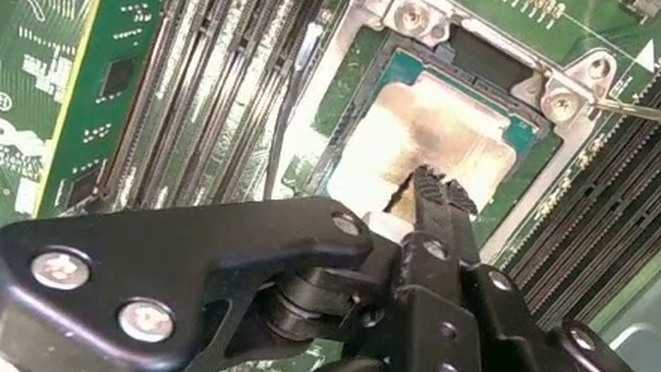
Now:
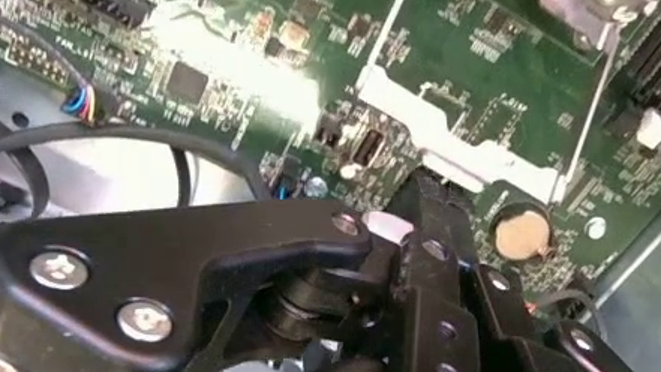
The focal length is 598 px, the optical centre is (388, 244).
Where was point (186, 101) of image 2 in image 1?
hidden
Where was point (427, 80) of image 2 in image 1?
hidden
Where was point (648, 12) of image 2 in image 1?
hidden
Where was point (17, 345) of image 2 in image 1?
on the gripper
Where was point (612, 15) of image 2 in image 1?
hidden
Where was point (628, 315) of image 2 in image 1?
out of view
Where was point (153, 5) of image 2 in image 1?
hidden
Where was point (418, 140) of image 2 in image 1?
out of view
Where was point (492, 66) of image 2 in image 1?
hidden
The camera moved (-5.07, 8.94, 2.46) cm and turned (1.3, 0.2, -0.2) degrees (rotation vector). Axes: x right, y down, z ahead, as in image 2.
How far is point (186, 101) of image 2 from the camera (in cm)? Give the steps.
Same point in image 1: hidden, so can't triangulate
Depth ~ 18.9 cm
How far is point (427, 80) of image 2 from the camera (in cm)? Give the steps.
Same point in image 1: hidden, so can't triangulate
Depth ~ 18.6 cm
